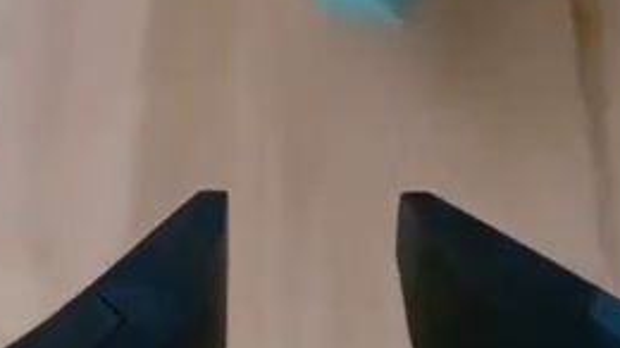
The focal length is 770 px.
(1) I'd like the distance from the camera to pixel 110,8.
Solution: Approximately 37.6 cm
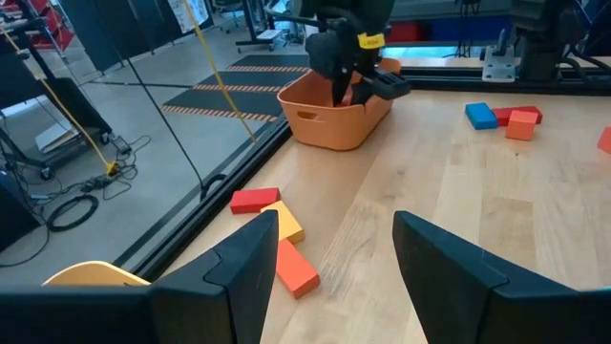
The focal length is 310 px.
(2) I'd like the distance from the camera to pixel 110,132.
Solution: Approximately 264.0 cm
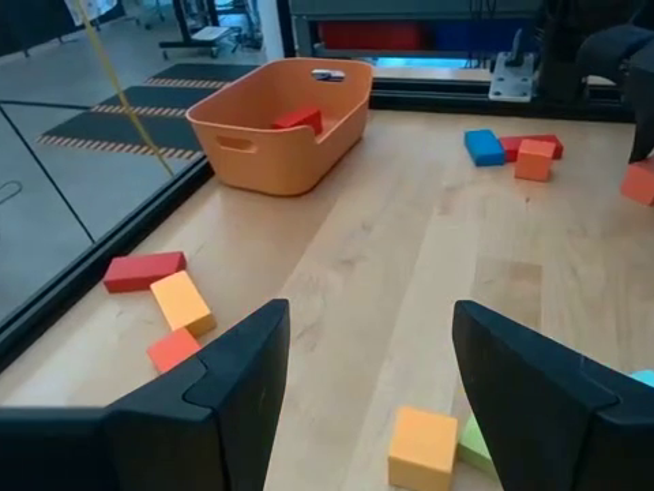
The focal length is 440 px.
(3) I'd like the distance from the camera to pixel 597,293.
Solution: Approximately 31.1 cm
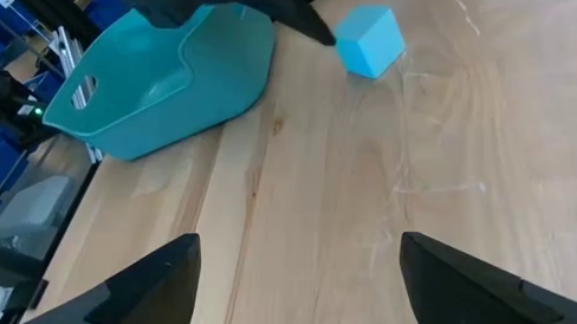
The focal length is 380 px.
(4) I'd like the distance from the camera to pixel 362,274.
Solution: Approximately 17.0 cm
